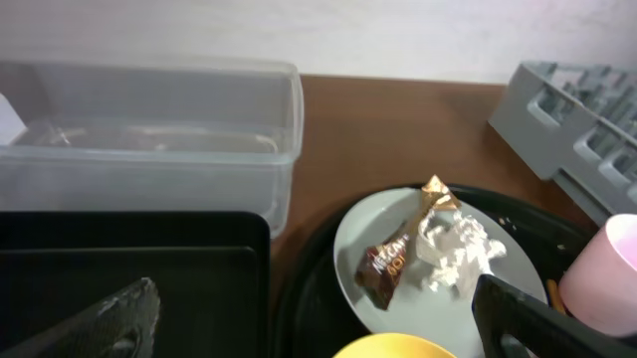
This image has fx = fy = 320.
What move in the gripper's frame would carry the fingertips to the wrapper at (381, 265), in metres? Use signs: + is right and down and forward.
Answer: (+0.053, +0.110, +0.139)
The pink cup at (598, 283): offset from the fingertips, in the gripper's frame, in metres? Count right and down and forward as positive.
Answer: (+0.221, +0.112, +0.120)
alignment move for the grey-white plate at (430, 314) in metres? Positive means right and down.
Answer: (+0.095, +0.150)
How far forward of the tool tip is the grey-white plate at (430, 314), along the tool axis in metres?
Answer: 0.123
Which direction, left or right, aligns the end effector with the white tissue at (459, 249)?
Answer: right
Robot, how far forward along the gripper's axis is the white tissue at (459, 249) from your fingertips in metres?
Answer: 0.152
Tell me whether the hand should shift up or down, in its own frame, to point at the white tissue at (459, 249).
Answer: down
